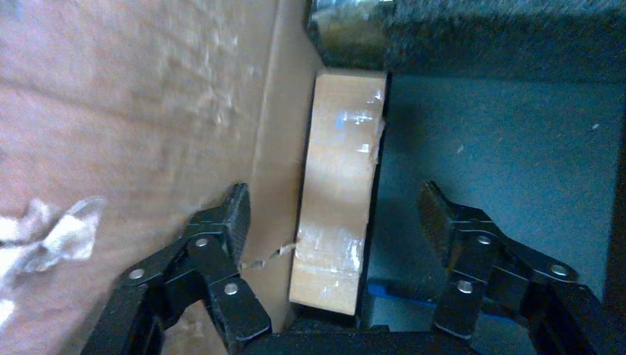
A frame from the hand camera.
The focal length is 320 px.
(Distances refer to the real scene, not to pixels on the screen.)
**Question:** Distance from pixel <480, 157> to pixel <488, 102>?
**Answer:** 3.7 centimeters

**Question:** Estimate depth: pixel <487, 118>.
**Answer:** 21.3 centimeters

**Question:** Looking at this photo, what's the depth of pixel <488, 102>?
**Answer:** 21.3 centimeters

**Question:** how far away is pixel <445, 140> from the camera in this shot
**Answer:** 22.1 centimeters

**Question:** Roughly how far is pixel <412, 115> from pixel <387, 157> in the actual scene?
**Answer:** 3.4 centimeters

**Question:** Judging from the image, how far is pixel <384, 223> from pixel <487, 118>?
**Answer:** 9.9 centimeters

